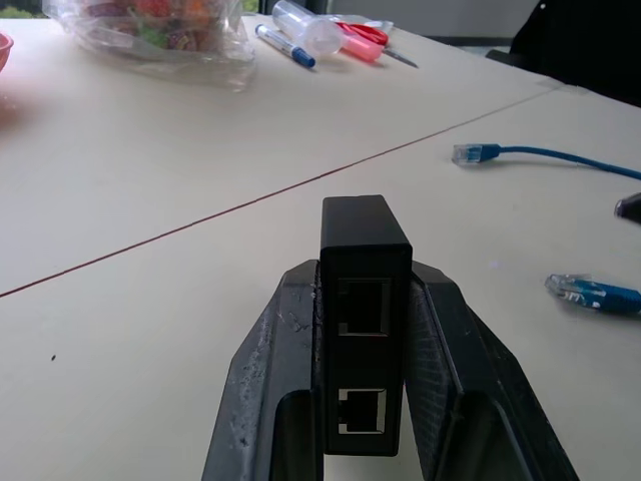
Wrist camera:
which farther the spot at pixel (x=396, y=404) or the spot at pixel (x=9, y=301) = The spot at pixel (x=9, y=301).
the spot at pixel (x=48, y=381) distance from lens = 11.5 cm.
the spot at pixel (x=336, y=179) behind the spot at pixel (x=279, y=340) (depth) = 17.2 cm.
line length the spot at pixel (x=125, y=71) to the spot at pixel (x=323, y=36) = 22.1 cm.
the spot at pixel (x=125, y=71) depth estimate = 32.7 cm.
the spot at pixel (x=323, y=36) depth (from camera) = 44.3 cm.
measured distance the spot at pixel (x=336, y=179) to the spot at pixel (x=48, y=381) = 17.1 cm.
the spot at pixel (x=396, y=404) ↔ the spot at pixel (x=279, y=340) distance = 3.9 cm.
